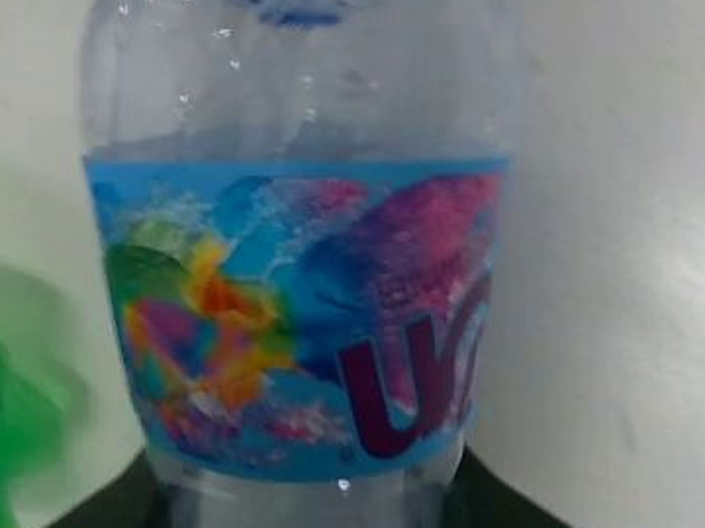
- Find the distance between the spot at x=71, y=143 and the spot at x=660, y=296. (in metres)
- 0.128 metres
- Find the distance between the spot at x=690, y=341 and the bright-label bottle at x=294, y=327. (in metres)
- 0.090 metres
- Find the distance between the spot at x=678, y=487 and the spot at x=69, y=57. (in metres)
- 0.156 metres
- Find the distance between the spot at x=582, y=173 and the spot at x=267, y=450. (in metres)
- 0.086 metres
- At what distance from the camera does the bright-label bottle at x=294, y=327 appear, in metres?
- 0.089 metres
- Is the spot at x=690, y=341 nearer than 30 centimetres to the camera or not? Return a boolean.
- true
